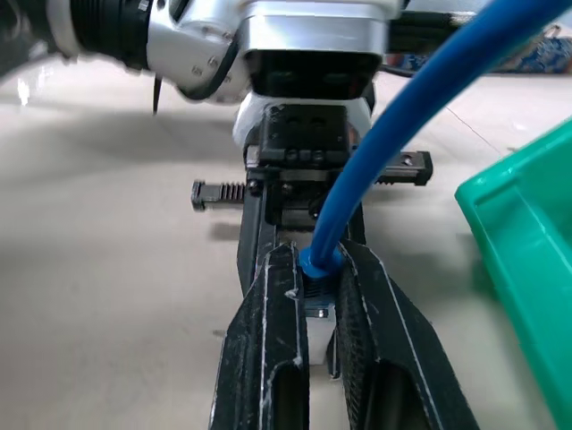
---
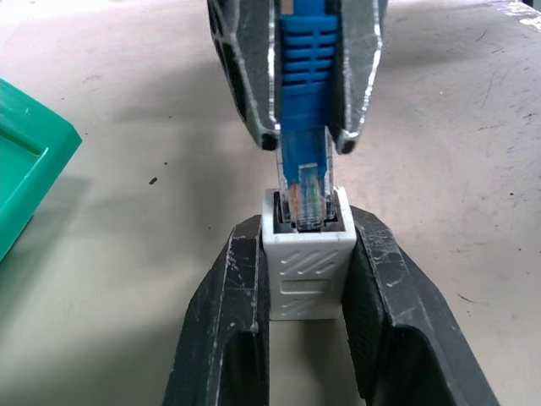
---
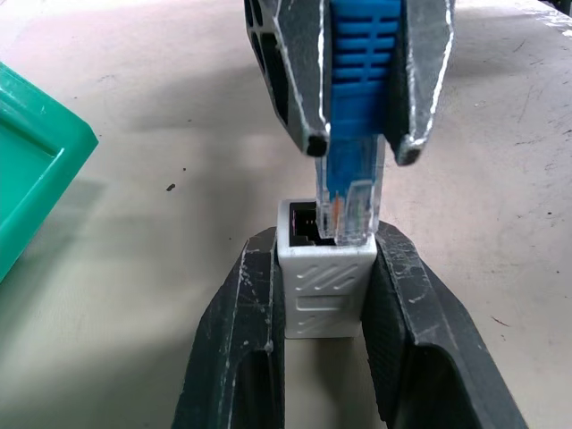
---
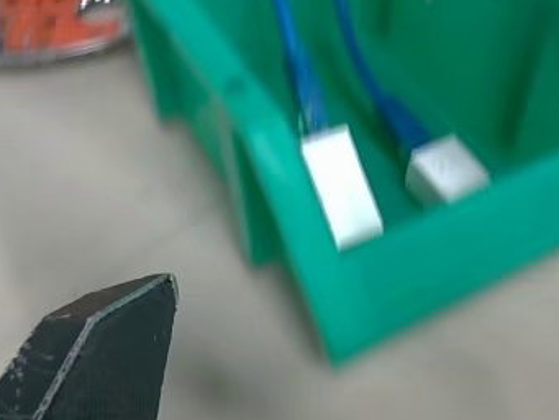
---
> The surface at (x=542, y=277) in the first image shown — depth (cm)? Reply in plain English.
Roughly 12.4 centimeters.
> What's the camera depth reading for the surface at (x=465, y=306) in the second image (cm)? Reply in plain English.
Close to 8.8 centimeters.
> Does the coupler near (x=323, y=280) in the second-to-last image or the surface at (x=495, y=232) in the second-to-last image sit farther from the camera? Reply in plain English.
I think the surface at (x=495, y=232) in the second-to-last image.
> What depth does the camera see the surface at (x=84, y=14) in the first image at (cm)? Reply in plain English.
Somewhere near 19.3 centimeters.
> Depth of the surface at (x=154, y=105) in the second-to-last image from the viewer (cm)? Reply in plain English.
Depth: 16.5 centimeters.
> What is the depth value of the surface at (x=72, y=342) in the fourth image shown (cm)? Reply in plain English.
Around 7.2 centimeters.
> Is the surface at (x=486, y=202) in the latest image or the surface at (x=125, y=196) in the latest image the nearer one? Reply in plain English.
The surface at (x=486, y=202) in the latest image.
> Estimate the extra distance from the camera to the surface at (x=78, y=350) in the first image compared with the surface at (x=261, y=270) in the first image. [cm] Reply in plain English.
5.3 centimeters farther.
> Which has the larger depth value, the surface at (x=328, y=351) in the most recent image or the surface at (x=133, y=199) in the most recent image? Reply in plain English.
That would be the surface at (x=133, y=199) in the most recent image.
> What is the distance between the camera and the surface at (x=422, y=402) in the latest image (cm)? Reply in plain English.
Depth: 17.7 centimeters.
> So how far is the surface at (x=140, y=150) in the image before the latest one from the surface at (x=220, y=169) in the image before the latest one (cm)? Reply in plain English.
I get 3.7 centimeters.
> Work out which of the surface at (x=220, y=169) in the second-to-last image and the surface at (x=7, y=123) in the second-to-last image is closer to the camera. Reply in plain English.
The closer one is the surface at (x=7, y=123) in the second-to-last image.
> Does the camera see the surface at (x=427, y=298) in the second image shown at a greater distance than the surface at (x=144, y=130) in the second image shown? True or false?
false
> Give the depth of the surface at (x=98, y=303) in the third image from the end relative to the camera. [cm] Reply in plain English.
Estimated at 9.5 centimeters.
